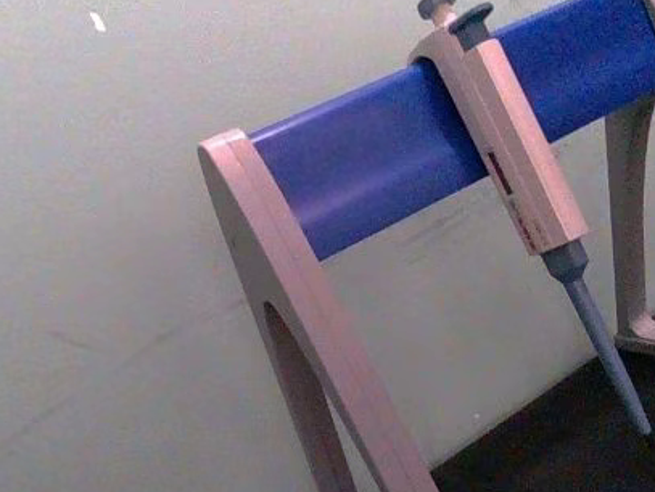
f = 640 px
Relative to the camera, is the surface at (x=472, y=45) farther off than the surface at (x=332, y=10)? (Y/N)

N

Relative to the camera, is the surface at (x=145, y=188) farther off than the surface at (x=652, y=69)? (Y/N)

Y

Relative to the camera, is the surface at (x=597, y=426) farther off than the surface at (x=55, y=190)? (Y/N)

Y

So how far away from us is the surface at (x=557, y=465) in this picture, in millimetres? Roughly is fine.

Somewhere near 414 mm.

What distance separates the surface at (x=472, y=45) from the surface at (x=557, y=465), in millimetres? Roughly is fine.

Looks like 280 mm.

